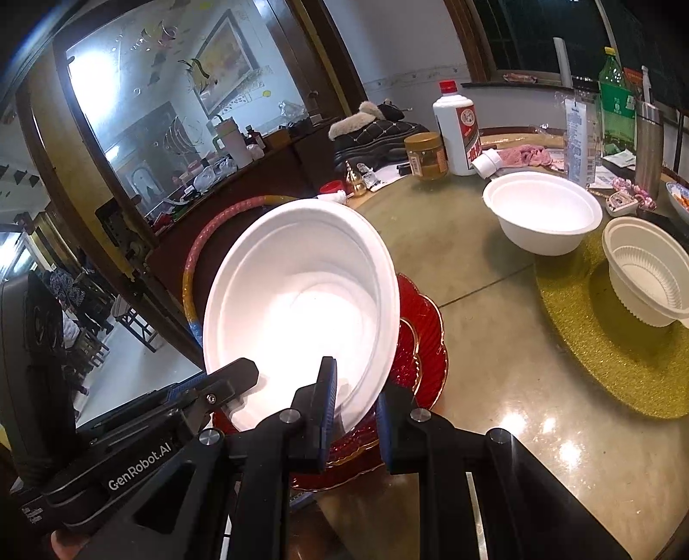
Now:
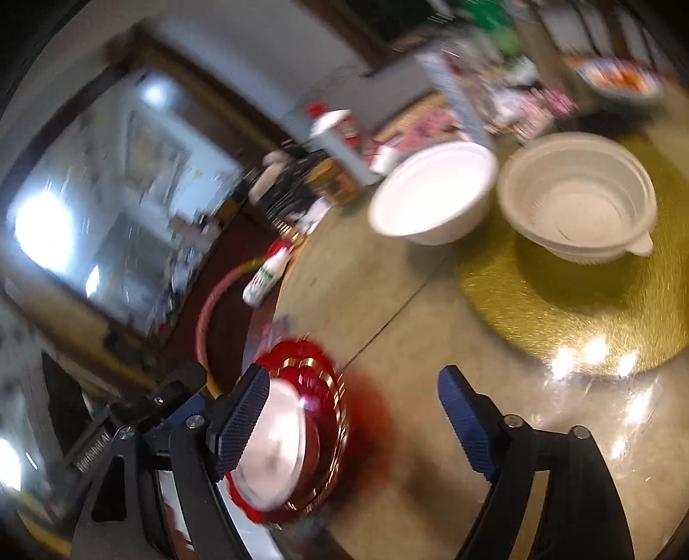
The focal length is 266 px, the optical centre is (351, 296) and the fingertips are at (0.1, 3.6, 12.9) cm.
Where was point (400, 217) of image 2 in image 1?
[505, 212]
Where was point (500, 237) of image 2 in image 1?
[579, 272]
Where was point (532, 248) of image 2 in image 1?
[604, 291]
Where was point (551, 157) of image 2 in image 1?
[640, 231]
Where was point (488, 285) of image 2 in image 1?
[564, 304]
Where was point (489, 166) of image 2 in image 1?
[595, 212]
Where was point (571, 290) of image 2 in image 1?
[624, 336]
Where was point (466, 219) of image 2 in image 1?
[564, 242]
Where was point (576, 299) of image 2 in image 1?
[627, 344]
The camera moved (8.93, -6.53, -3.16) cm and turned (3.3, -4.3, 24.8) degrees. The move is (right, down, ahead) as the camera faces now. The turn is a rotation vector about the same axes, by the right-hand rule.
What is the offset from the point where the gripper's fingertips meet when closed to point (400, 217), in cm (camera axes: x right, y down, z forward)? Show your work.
Same point in image 1: (505, 212)
Lens distortion: too large to triangulate
Depth ≈ 28.9 cm
Right of the camera ≈ 5.5 cm
Down from the camera ≈ -9.0 cm
From the fingertips = (right, down, depth) − fingertips = (5.5, -9.0, 28.9) − (0.1, 3.6, 12.9) = (5.4, -12.6, 16.0) cm
Would the fingertips close on that exact spot? no
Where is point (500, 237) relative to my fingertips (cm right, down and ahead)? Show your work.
Same point in image 1: (579, 272)
Lens distortion: too large to triangulate
Depth ≈ 23.5 cm
Right of the camera ≈ 15.1 cm
Down from the camera ≈ -6.0 cm
From the fingertips = (right, down, depth) − fingertips = (15.1, -6.0, 23.5) − (0.1, 3.6, 12.9) = (15.0, -9.6, 10.6) cm
Would the fingertips close on that exact spot? no
